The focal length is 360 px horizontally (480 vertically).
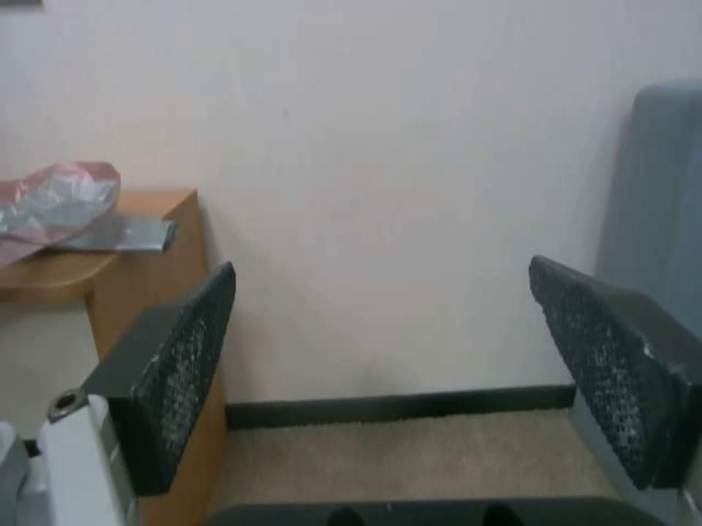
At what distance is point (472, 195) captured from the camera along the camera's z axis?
72.2cm

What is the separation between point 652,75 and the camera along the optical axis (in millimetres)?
665

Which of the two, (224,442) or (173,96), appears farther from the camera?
(224,442)

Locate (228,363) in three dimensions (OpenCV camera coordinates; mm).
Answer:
(-279, 175, 805)

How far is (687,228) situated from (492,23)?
0.410 meters

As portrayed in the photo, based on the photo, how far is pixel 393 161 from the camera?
68.7 cm

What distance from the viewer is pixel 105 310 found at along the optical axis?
0.410 meters

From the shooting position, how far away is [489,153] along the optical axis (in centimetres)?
69.5

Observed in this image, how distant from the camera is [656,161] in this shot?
57.2 cm

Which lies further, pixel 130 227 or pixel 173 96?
pixel 173 96

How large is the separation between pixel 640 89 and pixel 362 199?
1.823 feet

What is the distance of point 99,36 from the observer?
58.5cm

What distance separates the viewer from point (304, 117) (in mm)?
650

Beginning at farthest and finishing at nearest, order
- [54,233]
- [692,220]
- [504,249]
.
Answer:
[504,249]
[692,220]
[54,233]

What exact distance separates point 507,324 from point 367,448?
0.391 meters

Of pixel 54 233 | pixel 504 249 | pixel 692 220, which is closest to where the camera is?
pixel 54 233

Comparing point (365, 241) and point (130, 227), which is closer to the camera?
point (130, 227)

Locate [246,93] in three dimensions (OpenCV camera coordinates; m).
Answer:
(-0.186, -0.224, 0.630)

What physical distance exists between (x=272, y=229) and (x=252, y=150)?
0.404 ft

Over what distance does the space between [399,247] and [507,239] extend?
23.4 cm

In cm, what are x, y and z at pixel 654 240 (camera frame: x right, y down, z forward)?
(50.9, -2.5, 58.6)

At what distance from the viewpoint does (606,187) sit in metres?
0.735

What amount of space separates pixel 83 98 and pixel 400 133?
0.563 m
